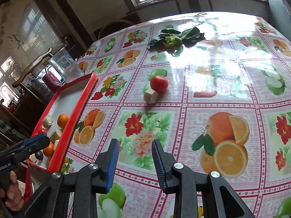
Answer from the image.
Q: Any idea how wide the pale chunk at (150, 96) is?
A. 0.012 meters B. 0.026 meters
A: B
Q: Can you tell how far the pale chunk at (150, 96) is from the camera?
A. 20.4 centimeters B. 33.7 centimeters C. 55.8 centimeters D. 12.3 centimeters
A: A
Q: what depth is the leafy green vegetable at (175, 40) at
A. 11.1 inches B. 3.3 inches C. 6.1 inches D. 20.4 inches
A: A
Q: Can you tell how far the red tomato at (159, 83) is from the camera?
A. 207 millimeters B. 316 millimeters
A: A
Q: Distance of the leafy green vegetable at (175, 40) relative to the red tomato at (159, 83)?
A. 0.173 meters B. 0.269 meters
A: A
